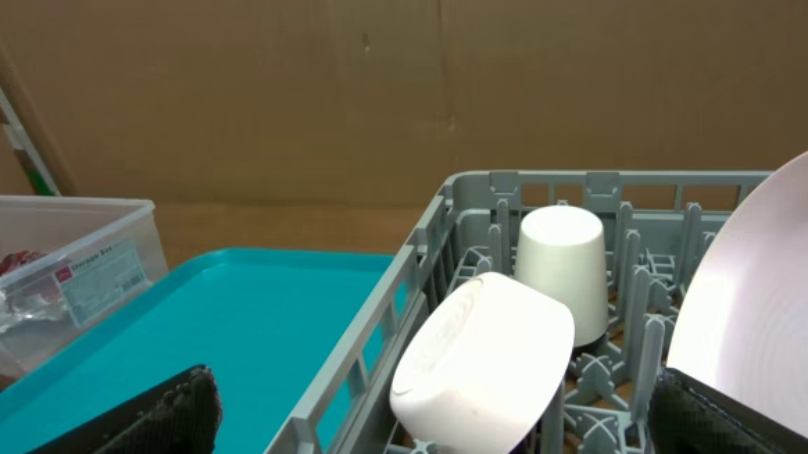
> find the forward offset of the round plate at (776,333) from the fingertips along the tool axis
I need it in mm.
Roughly 108mm.
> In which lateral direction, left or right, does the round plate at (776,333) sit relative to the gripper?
Should be right.
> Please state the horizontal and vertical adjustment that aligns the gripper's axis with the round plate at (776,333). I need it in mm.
It's 170mm right and 69mm down in the gripper's frame.
